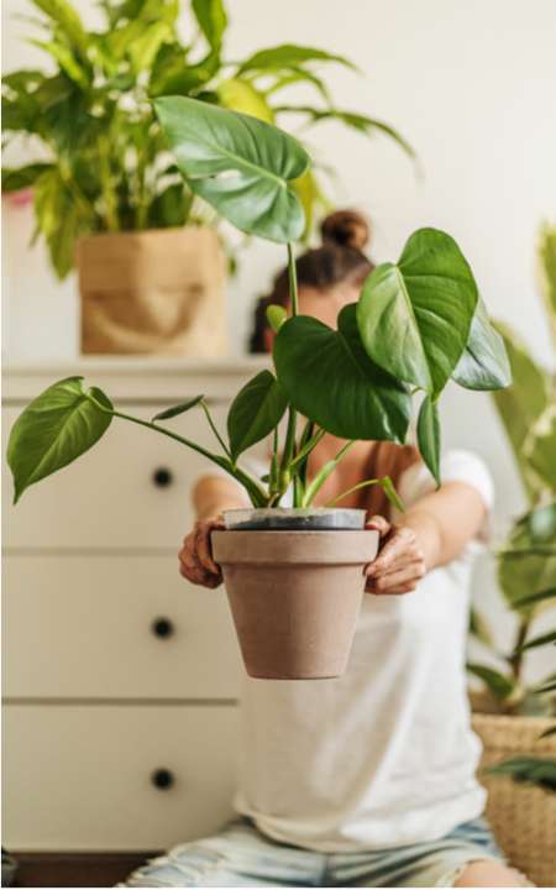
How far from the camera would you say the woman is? The scene depth at the woman is 7.7 feet.
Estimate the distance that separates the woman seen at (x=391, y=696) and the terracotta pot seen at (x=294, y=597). The distance separating the woman seen at (x=391, y=696) and the terracotta pot seen at (x=294, y=597) is roughly 2.0 feet.
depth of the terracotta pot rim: The camera's distance to the terracotta pot rim comes out to 5.7 feet.
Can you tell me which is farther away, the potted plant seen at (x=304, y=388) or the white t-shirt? In terms of distance to the camera, between the potted plant seen at (x=304, y=388) and the white t-shirt the larger belongs to the white t-shirt.
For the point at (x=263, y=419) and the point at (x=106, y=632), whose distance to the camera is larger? Between the point at (x=263, y=419) and the point at (x=106, y=632), the object deeper in the scene is the point at (x=106, y=632).
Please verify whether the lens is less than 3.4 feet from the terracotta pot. No
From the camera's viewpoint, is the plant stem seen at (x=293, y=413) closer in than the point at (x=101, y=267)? Yes
